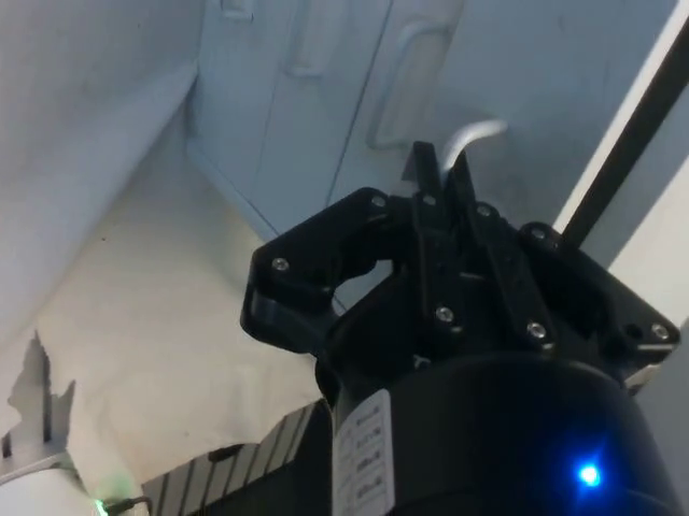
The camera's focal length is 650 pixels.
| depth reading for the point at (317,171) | 418mm. |
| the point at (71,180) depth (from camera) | 489mm. |
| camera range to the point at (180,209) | 585mm. |
